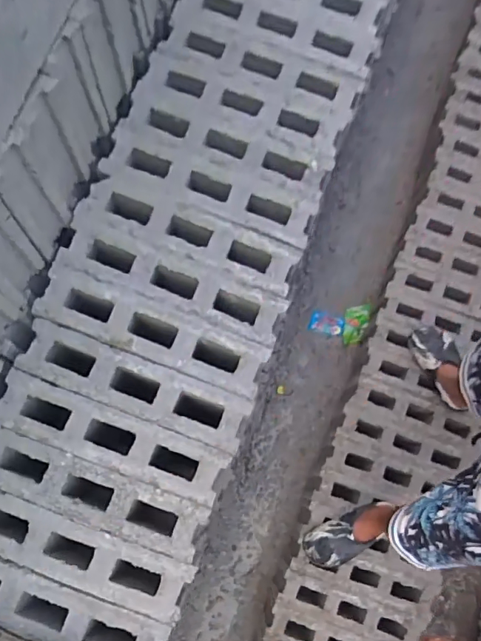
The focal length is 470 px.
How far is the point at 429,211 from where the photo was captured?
5.304ft

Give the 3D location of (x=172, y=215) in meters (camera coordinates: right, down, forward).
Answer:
(-0.124, -0.174, 0.904)

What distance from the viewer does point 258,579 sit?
55.96 inches

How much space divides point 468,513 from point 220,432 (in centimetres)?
39.9

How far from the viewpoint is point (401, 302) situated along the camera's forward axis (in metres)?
1.50

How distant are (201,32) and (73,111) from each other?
1.198 feet

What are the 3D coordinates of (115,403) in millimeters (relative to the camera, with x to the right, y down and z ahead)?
(-213, 151, 781)

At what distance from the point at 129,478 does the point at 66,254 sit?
1.338 ft

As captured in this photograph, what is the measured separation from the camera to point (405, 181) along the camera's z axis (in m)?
2.00

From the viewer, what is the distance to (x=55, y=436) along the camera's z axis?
767 mm

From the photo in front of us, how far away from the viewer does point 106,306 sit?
2.710 feet

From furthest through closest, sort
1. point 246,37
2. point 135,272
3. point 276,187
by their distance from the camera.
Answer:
point 246,37
point 276,187
point 135,272

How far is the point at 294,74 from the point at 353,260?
0.98 metres

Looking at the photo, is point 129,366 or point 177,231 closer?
point 129,366

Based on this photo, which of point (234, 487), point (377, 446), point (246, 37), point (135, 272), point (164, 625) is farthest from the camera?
point (234, 487)

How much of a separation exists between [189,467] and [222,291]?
0.32 metres

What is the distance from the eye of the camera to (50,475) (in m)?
0.75

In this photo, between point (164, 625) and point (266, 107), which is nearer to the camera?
point (164, 625)

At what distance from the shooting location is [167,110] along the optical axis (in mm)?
1001

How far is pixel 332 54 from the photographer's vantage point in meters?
1.08

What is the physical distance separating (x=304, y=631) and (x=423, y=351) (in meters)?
0.87

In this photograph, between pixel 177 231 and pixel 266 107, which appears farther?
pixel 266 107

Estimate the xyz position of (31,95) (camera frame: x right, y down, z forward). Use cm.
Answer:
(-30.2, -30.9, 75.4)
